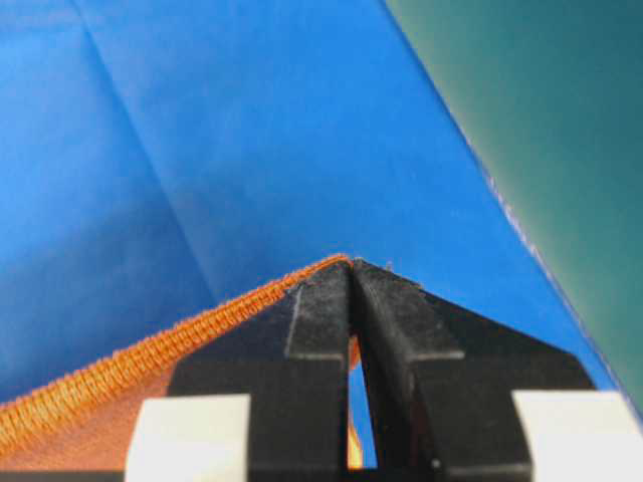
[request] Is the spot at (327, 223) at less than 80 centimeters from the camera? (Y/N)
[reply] Y.
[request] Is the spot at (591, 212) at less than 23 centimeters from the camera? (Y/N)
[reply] N.
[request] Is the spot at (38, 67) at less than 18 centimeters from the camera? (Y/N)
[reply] N.
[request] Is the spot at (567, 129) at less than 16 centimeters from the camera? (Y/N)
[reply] N.
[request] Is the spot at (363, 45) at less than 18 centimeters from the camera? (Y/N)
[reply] N.
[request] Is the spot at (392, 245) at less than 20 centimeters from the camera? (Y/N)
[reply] N.
